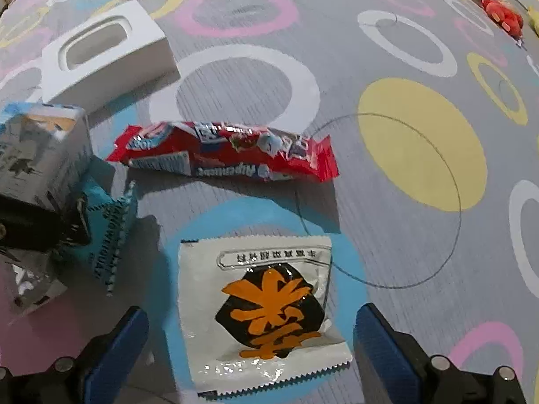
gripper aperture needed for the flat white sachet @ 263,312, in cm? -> 7 centimeters
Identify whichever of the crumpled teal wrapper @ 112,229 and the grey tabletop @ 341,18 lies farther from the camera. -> The grey tabletop
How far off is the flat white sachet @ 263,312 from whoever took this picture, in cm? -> 11 centimeters
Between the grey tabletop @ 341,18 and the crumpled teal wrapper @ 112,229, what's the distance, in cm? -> 25 centimeters
